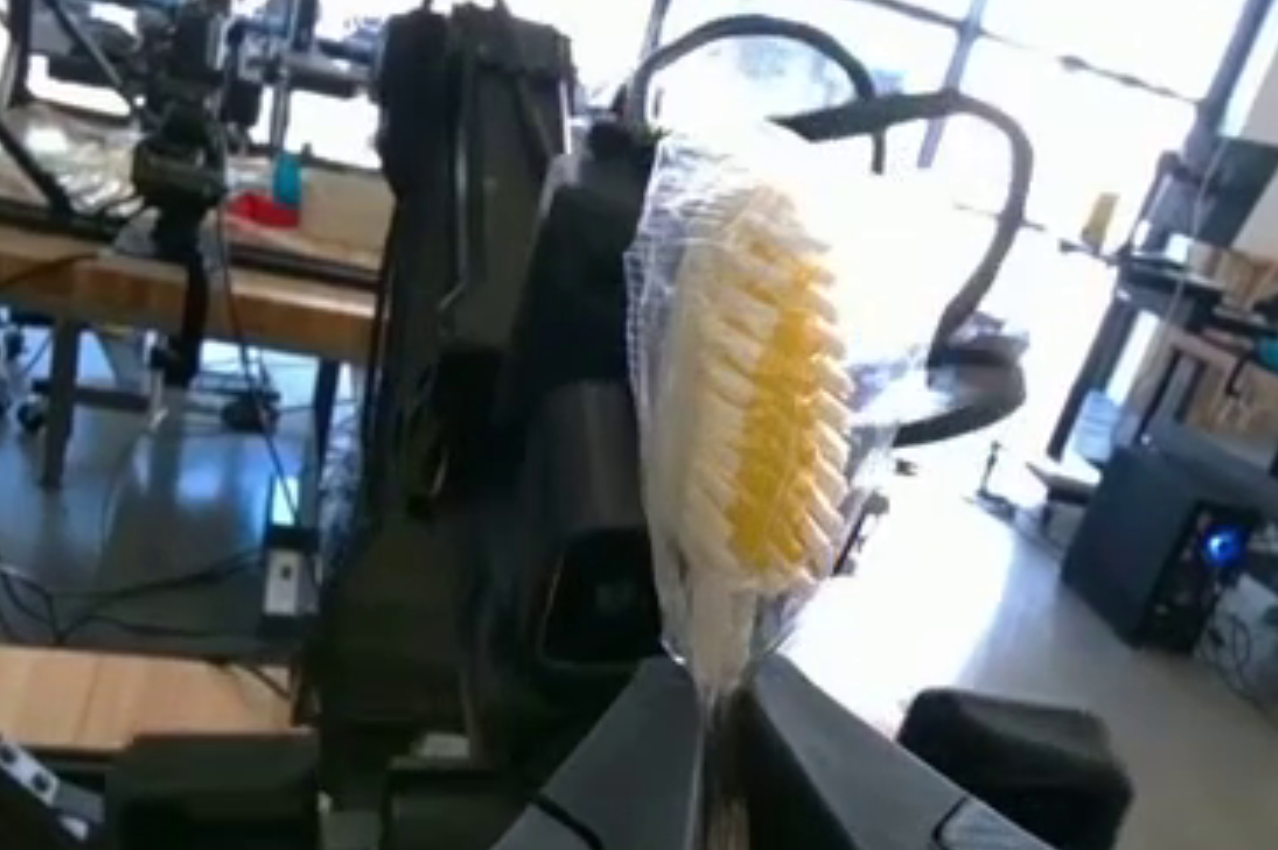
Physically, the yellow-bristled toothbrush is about 4.5 cm in length.
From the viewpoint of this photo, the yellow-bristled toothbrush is 10.1 cm away.
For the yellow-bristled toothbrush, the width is 1.7 cm.
